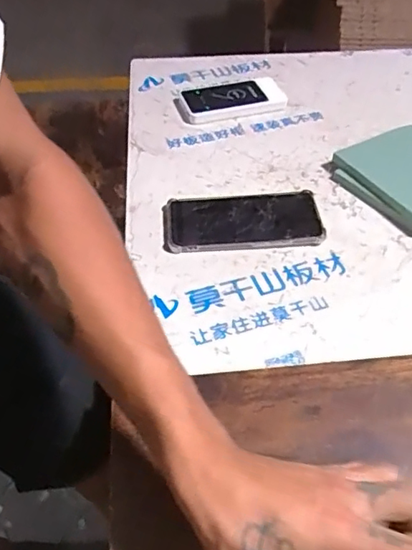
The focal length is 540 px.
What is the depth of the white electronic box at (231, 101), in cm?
76.6
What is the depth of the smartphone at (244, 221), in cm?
58.5
